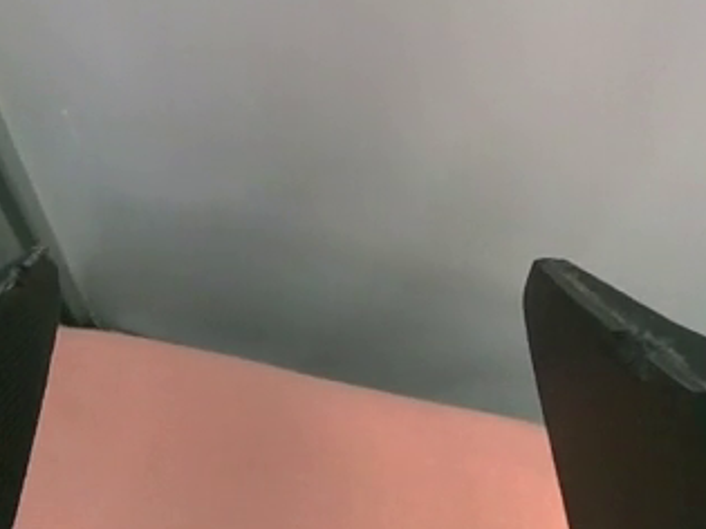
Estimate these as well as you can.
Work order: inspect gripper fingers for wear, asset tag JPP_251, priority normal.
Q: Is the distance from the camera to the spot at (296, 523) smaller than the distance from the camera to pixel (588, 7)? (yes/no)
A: No.
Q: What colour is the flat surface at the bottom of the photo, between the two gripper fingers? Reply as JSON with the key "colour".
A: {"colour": "salmon pink"}
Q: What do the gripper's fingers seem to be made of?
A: Dark plastic, possibly 3D-printed
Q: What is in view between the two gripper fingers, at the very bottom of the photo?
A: A plain, flat surface
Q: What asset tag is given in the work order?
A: JPP_251
